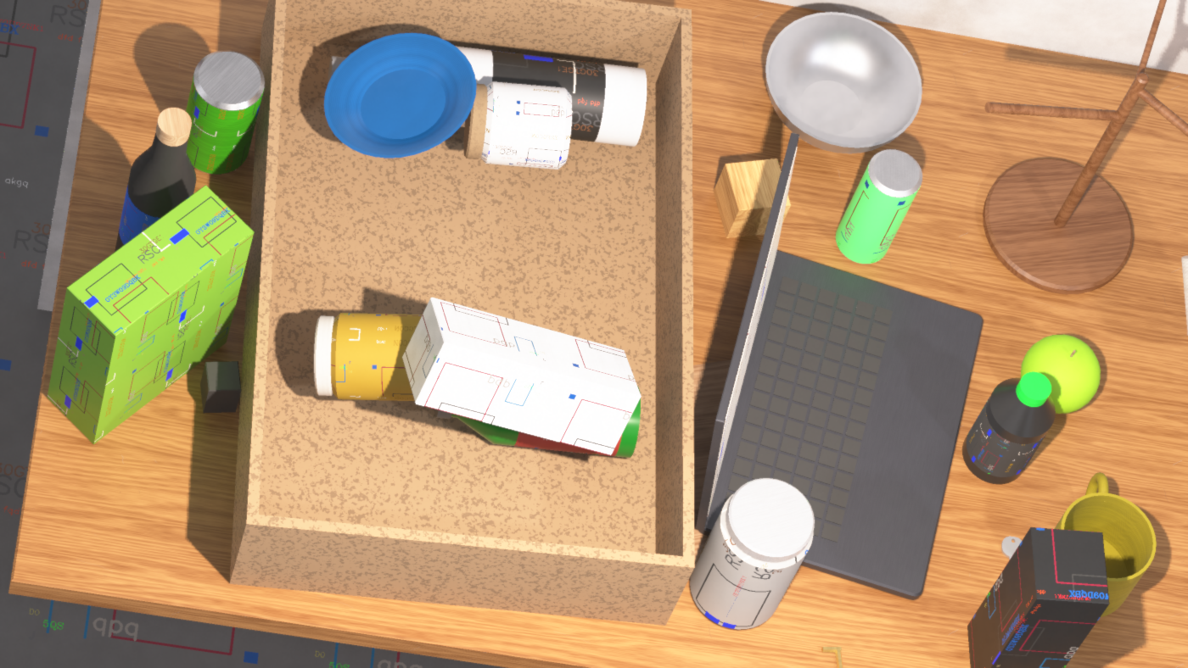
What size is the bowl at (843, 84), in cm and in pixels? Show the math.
True size ≈ 15.3 cm
Opposite edges: (786, 27), (896, 137)
Apparent size = √((896 - 786)² + (137 - 27)²) = 156 px
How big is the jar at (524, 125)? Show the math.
True size ≈ 9.9 cm
Opposite edges: (465, 120), (570, 129)
Apparent size = √((570 - 465)² + (129 - 120)²) = 105 px
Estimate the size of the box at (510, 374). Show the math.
True size ≈ 21.0 cm
Opposite edges: (407, 346), (634, 408)
Apparent size = √((634 - 407)² + (408 - 346)²) = 235 px
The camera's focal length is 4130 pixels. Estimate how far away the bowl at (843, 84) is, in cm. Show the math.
Distance from the camera = focal length × true size / apparent size = 4130 × 15.3 / 156 = 405.1 cm
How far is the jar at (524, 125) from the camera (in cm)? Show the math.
Distance from the camera = focal length × true size / apparent size = 4130 × 9.9 / 105 = 389.4 cm
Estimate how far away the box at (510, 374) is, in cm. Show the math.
Distance from the camera = focal length × true size / apparent size = 4130 × 21.0 / 235 = 369.1 cm
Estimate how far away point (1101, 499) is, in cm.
384.3
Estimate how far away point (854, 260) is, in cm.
399.8
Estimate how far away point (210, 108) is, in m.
3.812
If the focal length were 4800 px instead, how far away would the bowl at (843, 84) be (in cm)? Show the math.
Distance from the camera = focal length × true size / apparent size = 4800 × 15.3 / 156 = 470.8 cm
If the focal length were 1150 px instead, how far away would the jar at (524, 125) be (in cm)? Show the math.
Distance from the camera = focal length × true size / apparent size = 1150 × 9.9 / 105 = 108.4 cm
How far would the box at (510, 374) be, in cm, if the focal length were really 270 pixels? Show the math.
Distance from the camera = focal length × true size / apparent size = 270 × 21.0 / 235 = 24.1 cm
